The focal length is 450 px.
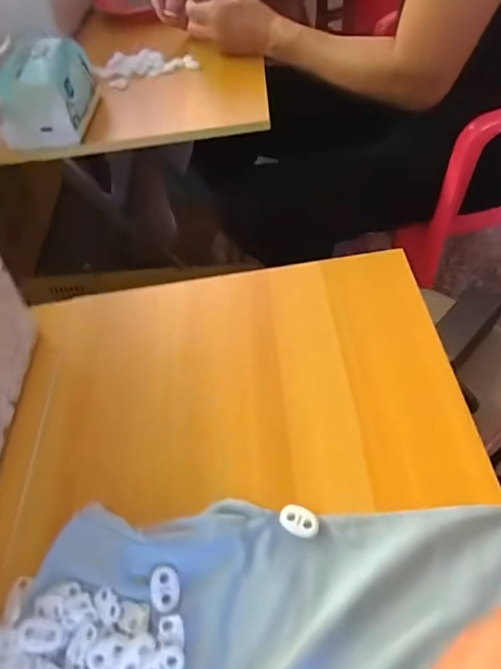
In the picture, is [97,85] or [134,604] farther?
[97,85]

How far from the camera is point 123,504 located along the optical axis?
29.9cm

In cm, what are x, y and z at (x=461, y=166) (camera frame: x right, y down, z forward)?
(30.1, -23.6, 64.2)

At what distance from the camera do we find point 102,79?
0.72 metres

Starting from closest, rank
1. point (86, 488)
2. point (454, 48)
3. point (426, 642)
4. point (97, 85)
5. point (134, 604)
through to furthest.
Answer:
point (426, 642) → point (134, 604) → point (86, 488) → point (454, 48) → point (97, 85)

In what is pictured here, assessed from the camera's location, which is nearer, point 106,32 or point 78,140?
point 78,140

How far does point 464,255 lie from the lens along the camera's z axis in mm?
1119

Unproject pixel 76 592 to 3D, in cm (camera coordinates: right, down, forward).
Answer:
(-9.5, 14.2, 24.4)

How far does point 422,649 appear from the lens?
8.20 inches

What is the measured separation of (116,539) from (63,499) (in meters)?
0.08

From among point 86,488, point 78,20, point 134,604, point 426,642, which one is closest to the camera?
point 426,642

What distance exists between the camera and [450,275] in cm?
110.5

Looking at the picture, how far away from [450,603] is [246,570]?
0.352 feet

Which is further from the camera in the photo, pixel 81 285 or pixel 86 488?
pixel 81 285

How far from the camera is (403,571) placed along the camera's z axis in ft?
0.76

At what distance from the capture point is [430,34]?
0.54 meters

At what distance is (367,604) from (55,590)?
0.17 metres

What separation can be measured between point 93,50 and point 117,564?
101.2 cm

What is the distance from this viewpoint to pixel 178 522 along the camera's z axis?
10.05 inches

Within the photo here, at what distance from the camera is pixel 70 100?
0.58 metres

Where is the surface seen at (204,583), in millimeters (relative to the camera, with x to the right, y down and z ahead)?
(-24, 136, 239)

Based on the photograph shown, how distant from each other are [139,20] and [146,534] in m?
0.97

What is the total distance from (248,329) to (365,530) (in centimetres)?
17.5
